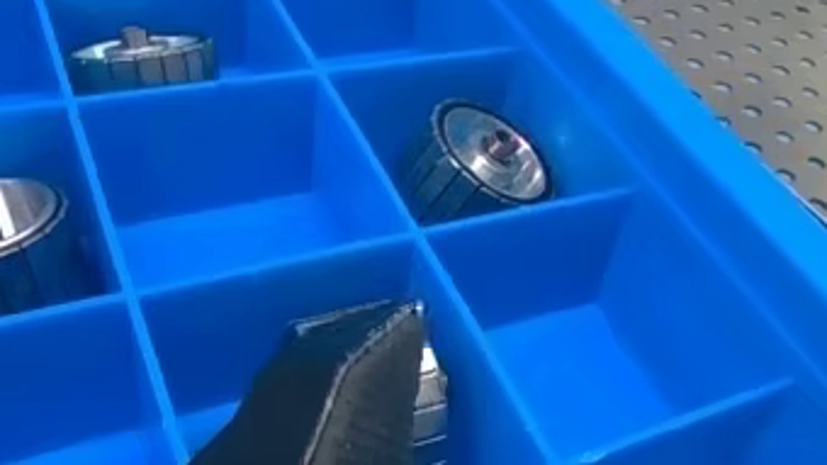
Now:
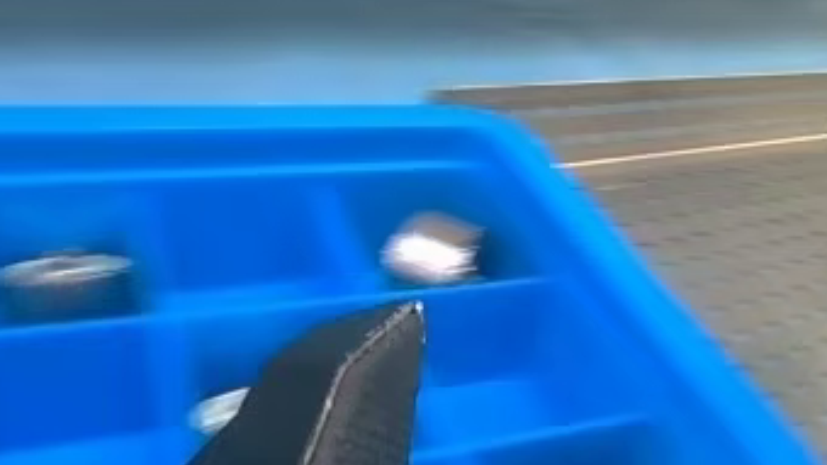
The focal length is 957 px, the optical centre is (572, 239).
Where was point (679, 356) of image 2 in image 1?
out of view
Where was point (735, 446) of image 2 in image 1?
[589, 58]
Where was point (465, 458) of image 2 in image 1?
[332, 80]
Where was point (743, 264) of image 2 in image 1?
out of view
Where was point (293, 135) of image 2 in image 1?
out of view
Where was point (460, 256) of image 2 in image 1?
out of view
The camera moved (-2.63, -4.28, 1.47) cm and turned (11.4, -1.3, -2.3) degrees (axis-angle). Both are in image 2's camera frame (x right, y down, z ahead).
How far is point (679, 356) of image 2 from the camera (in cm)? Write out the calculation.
Match in image 1: out of view, so can't triangulate
Depth by eye ≈ 22.9 cm
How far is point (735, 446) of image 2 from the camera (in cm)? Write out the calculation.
Match in image 1: (589, 58)
Lens distortion: small
Without the rotation = (589, 58) rotated by (-11.4, 1.3, 2.3) degrees = (614, 252)
Disparity in y = 252 − 446 = -194 px
Pixels from centre = 252 − 239 = 13 px
Depth = (focal length × move down − pixels from centre × move ahead) / disparity = (957 × (-4.28) − 13 × 1.47) / (-194) = (-4095.96 − 19.11) / (-194) = -4115.07 / (-194) = 21.2 cm
